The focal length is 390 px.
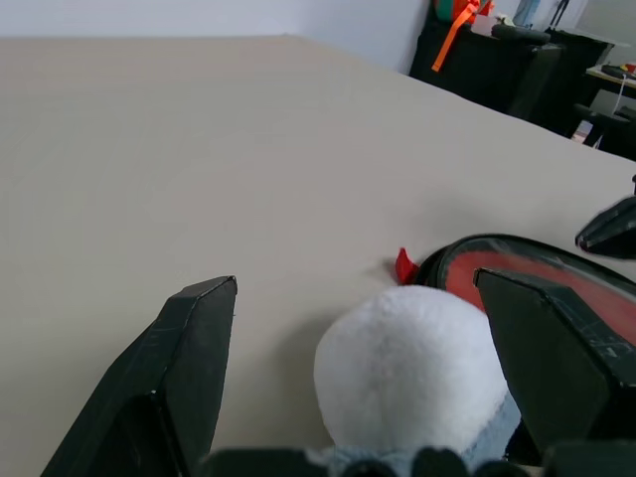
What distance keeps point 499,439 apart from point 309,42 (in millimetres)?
804

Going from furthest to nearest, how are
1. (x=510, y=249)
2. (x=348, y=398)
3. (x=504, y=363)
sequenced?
(x=510, y=249)
(x=348, y=398)
(x=504, y=363)

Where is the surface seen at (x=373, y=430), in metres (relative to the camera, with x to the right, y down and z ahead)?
(0.017, 0.058, 0.120)

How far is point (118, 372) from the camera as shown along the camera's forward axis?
0.063 meters

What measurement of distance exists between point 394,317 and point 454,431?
0.127 feet

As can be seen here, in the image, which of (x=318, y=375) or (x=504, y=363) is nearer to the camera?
(x=504, y=363)

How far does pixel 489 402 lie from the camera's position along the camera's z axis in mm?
120

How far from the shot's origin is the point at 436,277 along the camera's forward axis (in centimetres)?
20.9

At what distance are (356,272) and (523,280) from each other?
0.157 metres

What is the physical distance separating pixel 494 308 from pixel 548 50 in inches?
44.15

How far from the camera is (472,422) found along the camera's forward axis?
116 millimetres

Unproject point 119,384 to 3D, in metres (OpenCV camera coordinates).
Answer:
(-0.031, 0.022, 0.061)

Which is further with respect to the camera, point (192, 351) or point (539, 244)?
point (539, 244)

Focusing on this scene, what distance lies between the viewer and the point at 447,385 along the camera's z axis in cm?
11.8

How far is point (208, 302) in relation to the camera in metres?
0.084

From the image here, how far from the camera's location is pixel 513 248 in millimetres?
257

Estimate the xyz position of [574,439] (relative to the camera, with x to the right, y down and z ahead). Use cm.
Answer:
(4.4, 3.4, 6.7)

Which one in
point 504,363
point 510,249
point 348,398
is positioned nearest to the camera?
point 504,363

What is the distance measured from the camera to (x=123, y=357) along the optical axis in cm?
6.6

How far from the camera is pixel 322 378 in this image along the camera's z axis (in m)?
0.137

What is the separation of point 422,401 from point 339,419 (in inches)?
1.14

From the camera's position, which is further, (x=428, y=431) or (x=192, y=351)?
(x=428, y=431)
